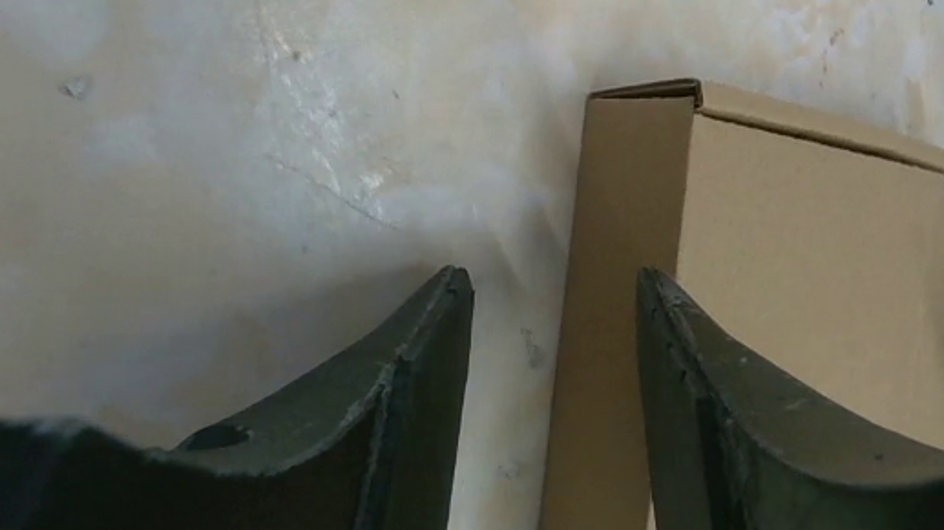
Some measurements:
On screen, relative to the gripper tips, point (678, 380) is lower.
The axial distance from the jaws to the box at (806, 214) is 3 centimeters.
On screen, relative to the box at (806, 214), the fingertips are lower.
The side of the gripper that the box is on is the right.
